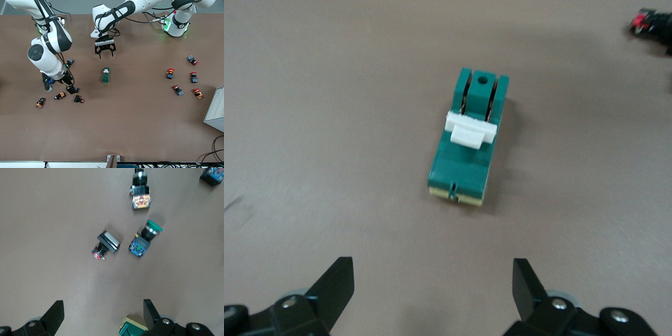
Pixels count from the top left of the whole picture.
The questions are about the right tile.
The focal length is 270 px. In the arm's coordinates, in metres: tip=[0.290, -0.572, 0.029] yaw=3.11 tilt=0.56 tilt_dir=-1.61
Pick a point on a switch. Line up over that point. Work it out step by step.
Switch: pixel (466, 150)
Spot straight below the gripper: (436, 279)
Gap right in the picture ≈ 0.024 m
Gap up in the picture ≈ 0.091 m
Picture right, in the arm's axes = (cos(yaw), sin(yaw)) = (cos(3.11), sin(3.11)) = (-1.000, 0.032)
Picture up, in the arm's axes = (-sin(yaw), cos(yaw)) = (-0.032, -1.000)
Move = gap right * picture right + gap up * picture up = 0.024 * (-1.000, 0.032) + 0.091 * (-0.032, -1.000) = (-0.027, -0.090) m
New position = tip + move = (0.290, -0.572) + (-0.027, -0.090) = (0.263, -0.662) m
Distance to move = sqrt((-0.027)^2 + (-0.090)^2) = 0.094 m
Already lined up (within 0.02 m)? 0.094 >= 0.02, so no
